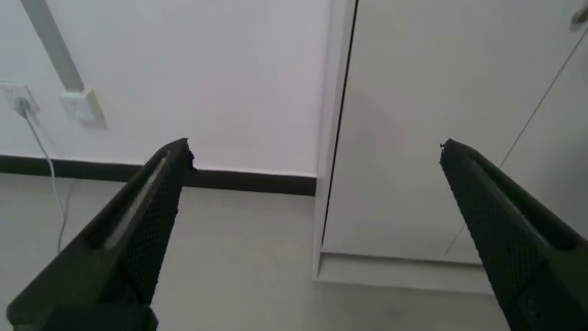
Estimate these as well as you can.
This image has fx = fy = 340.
Which of the surface at <573, 69> and the surface at <398, 223> is at the greater distance from the camera? Answer in a sentence. Between the surface at <573, 69> and the surface at <398, 223>, the object deeper in the scene is the surface at <398, 223>.
the surface at <251, 244> further than 90 cm from cam
Write 1 for yes and 0 for no. 0
Is the surface at <108, 52> nearer than 100 cm to the camera or not? Write 1 for yes and 0 for no. 1
How far from the camera would you say the surface at <485, 102> is? No need to be exact. Answer in a sentence. Looking through the camera, the surface at <485, 102> is about 36 cm away.
